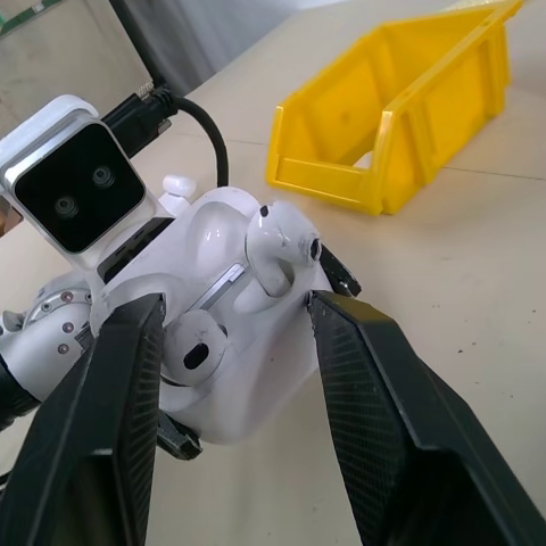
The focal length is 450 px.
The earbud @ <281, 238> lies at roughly 11 centimetres from the camera.
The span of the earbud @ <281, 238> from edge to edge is 2 centimetres.
